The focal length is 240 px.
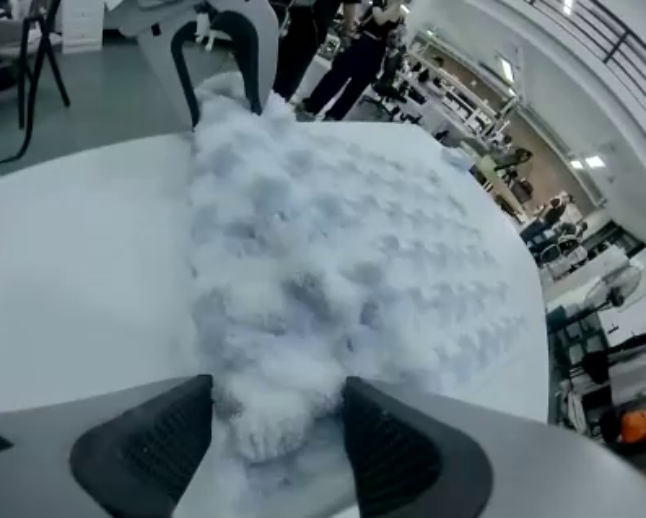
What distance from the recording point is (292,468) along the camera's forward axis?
10.3 cm

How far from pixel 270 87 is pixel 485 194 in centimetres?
76.0

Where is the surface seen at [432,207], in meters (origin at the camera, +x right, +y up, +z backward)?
(0.164, 0.075, -0.360)

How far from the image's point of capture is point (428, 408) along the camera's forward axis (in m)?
0.08

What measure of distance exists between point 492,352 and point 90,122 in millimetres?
1945

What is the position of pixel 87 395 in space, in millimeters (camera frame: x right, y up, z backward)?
(-105, -65, -72)

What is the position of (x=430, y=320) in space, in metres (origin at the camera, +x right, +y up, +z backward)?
(0.097, -0.054, -0.216)

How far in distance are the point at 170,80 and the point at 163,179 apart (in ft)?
0.28

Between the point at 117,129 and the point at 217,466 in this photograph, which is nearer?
the point at 217,466

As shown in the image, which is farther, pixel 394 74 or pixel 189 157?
pixel 394 74

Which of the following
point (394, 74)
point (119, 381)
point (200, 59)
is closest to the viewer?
point (119, 381)

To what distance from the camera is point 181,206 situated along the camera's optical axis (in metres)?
0.15

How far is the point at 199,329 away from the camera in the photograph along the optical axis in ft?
0.39

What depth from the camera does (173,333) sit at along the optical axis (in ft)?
0.36

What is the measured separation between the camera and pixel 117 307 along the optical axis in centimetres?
10.1

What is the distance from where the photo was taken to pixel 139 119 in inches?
46.32

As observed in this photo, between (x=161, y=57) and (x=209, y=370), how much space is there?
0.23 m

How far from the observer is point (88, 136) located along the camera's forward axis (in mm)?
904

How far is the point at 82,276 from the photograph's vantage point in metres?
0.10

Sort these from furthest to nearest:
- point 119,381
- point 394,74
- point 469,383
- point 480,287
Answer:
point 394,74
point 480,287
point 469,383
point 119,381

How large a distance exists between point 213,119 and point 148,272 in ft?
0.48

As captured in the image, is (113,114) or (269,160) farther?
(113,114)

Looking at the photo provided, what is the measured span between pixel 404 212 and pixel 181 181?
0.813ft
